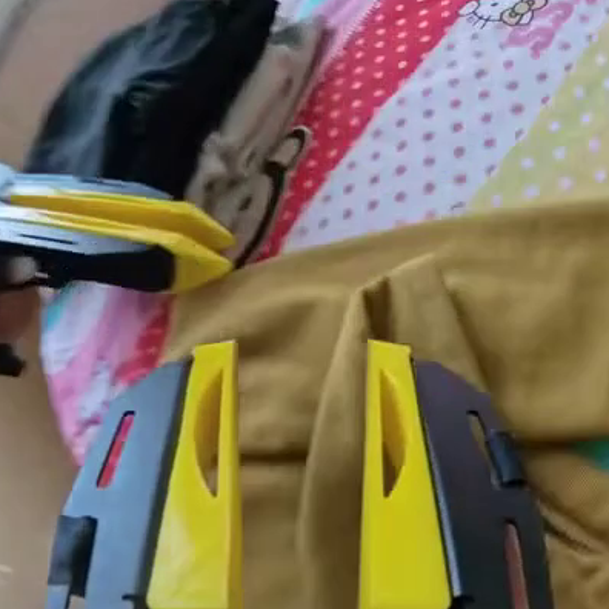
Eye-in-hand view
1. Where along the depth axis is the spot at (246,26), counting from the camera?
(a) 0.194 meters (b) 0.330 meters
b
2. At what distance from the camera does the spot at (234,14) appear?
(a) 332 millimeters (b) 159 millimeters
a
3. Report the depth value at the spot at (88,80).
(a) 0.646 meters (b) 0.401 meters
b
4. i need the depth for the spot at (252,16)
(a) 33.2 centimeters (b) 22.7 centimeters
a
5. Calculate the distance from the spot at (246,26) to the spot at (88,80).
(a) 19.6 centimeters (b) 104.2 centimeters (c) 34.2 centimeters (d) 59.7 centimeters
a
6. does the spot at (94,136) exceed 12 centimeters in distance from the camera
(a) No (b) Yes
b
